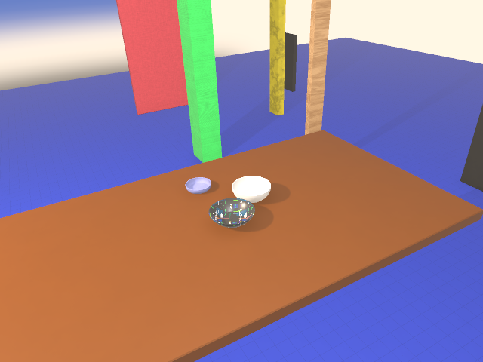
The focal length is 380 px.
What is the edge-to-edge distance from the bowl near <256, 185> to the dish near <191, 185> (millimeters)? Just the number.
70
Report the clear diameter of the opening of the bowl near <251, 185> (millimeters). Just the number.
97
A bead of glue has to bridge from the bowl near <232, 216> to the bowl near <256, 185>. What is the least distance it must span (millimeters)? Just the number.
10
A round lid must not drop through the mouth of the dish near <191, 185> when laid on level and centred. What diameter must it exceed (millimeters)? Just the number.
66
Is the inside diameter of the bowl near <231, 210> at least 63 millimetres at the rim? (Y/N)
Y
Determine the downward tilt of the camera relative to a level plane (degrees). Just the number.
30
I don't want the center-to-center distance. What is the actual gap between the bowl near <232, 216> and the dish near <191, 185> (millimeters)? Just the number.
94
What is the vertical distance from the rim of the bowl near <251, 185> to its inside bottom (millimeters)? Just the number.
31
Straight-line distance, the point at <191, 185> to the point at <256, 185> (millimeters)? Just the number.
182
